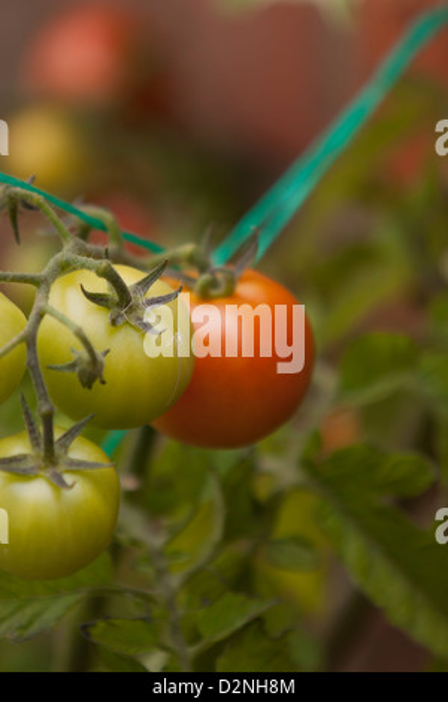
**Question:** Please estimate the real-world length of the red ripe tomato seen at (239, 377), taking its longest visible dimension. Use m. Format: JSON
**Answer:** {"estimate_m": 0.062}

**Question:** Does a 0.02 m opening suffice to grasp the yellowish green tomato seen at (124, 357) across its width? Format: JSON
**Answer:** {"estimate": false}

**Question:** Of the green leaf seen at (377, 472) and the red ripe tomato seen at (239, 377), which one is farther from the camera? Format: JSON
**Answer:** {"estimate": "green leaf"}

